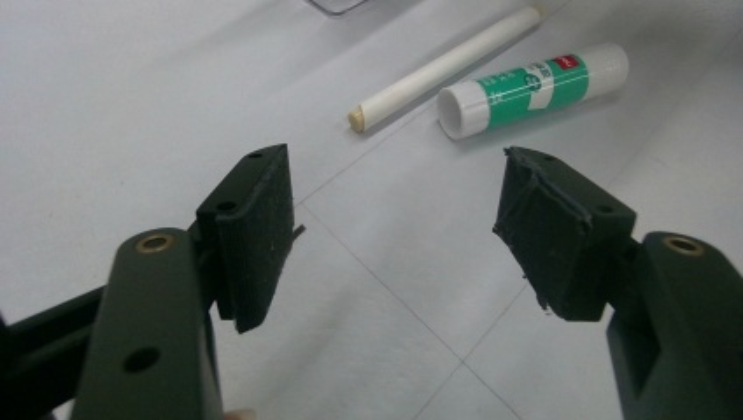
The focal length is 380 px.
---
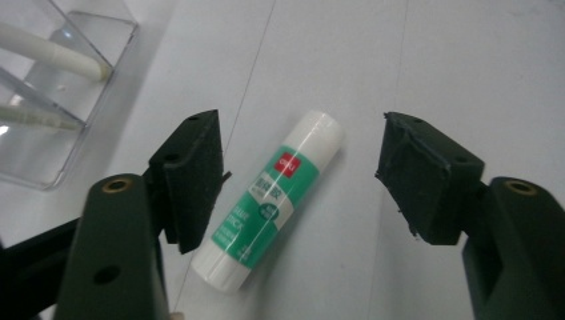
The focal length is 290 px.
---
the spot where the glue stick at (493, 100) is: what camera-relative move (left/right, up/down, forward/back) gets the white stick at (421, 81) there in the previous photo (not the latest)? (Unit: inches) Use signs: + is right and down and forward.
(+1.2, +0.7, -0.9)
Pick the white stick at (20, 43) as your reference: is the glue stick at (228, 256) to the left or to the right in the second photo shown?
right
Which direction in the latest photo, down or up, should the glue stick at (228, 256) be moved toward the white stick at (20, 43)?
up
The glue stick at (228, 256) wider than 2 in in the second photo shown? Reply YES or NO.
NO
